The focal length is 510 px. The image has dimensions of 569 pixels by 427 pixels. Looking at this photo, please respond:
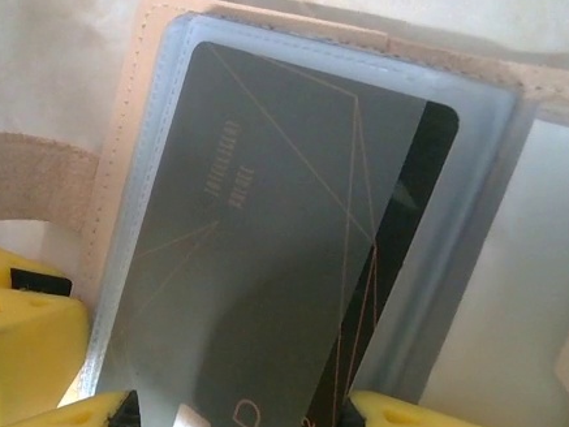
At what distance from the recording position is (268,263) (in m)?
0.095

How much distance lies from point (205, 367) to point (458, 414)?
1.88 inches

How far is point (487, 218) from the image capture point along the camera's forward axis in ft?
0.297

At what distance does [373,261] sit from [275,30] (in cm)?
4.8

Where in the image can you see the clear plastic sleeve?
[475, 244]

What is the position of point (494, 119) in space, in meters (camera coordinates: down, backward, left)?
(-0.015, -0.084, -0.033)

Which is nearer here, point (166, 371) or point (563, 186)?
point (563, 186)

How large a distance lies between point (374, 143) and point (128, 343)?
7.0 cm

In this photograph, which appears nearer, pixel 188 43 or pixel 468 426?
pixel 468 426

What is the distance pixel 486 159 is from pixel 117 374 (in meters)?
0.089

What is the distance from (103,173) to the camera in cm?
12.6

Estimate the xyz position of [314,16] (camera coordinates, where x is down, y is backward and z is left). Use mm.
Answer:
(-39, -103, -6)

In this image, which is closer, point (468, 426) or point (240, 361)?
point (468, 426)

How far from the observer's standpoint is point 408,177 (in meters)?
0.083

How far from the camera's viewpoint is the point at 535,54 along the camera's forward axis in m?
0.087

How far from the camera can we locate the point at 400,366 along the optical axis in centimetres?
9.2

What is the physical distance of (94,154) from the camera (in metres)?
0.128

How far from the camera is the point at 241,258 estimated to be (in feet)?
0.320
